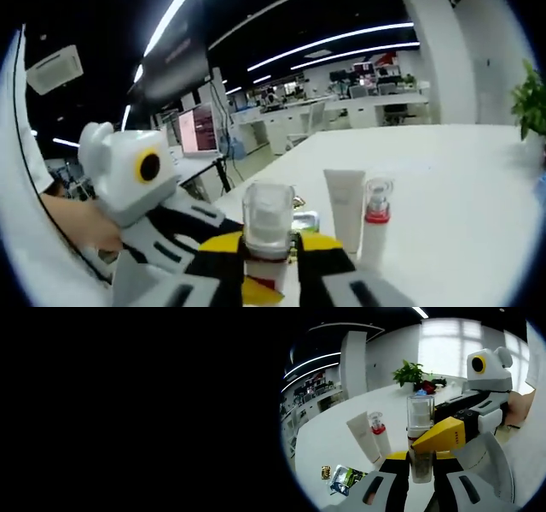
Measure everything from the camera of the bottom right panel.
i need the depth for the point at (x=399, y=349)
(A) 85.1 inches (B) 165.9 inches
(A) 85.1 inches
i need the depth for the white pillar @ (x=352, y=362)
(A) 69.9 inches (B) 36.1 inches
(A) 69.9 inches
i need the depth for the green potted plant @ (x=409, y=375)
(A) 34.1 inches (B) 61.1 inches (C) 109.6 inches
(A) 34.1 inches
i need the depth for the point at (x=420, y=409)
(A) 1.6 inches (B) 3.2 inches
(B) 3.2 inches
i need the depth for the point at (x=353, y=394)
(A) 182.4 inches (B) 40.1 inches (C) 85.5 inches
(C) 85.5 inches
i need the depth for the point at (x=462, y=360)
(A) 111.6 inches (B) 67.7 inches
(B) 67.7 inches
